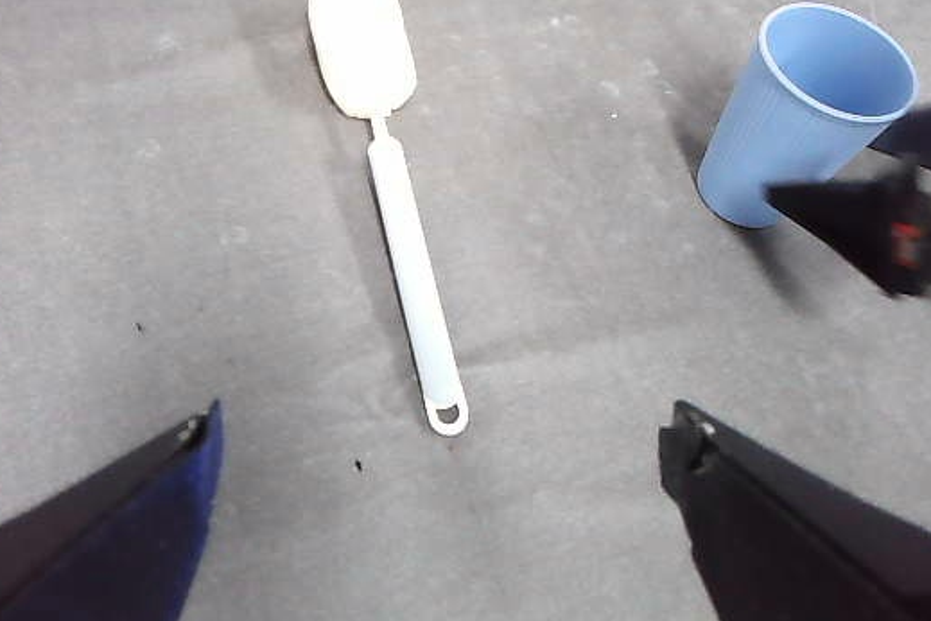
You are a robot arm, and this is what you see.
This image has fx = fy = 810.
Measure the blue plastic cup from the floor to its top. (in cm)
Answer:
11.1 centimeters
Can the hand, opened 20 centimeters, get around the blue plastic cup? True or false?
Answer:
True
